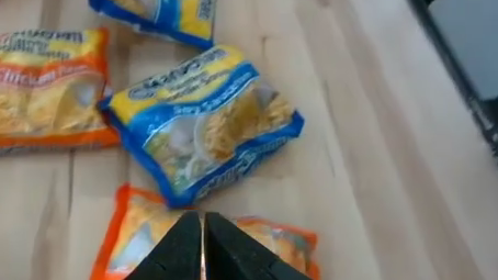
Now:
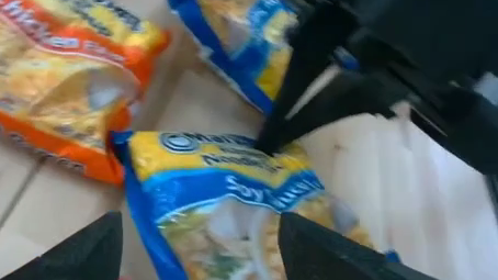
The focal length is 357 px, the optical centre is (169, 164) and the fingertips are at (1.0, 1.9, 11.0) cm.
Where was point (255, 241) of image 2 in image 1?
[196, 140]
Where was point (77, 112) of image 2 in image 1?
[78, 113]
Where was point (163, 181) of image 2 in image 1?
[139, 120]
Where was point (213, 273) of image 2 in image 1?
[177, 167]
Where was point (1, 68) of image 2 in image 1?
[24, 113]
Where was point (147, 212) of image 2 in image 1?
[136, 143]
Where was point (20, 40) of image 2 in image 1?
[23, 91]
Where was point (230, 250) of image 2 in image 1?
[184, 151]
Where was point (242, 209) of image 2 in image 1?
[187, 123]
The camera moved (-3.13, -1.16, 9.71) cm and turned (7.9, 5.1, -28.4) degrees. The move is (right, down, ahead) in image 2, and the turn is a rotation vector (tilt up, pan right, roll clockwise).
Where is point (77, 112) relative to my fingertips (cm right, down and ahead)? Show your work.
In image 1: (78, 113)
Lens distortion: small
With the camera's turn undone = (78, 113) rotated by (-7.9, -5.1, 28.4) degrees = (70, 115)
Parallax in x = 70 - 77 = -7 px, too small to triangulate
Estimated depth: about 16.9 cm
Right of the camera = (x - centre x) * depth / focal length = (77 - 169) * 16.9 / 357 = -4.4 cm
Down from the camera = (y - centre y) * depth / focal length = (112 - 164) * 16.9 / 357 = -2.5 cm
From the fingertips = (right, down, depth) - fingertips = (-4.4, -2.5, 16.9) - (1.0, 1.9, 11.0) = (-5.4, -4.4, 5.9) cm
If I closed now, would that point be between the fingertips? no
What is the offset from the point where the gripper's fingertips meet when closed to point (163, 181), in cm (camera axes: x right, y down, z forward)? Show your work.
In image 1: (139, 120)
Lens distortion: small
With the camera's turn undone = (139, 120) rotated by (-7.9, -5.1, 28.4) degrees = (121, 151)
Parallax in x = 121 - 163 = -42 px
Pixels from centre = 121 - 169 = -48 px
Depth = (focal length * move right - pixels from centre * move ahead) / parallax = (357 * (-3.13) - (-48) * 9.71) / (-42) = (-1117.41 - (-466.08)) / (-42) = -651.33 / (-42) = 15.5 cm
Right of the camera = (x - centre x) * depth / focal length = (163 - 169) * 15.5 / 357 = -0.3 cm
Down from the camera = (y - centre y) * depth / focal length = (181 - 164) * 15.5 / 357 = 0.7 cm
From the fingertips = (right, down, depth) - fingertips = (-0.3, 0.7, 15.5) - (1.0, 1.9, 11.0) = (-1.3, -1.2, 4.5) cm
If I closed now, would that point be between the fingertips? no
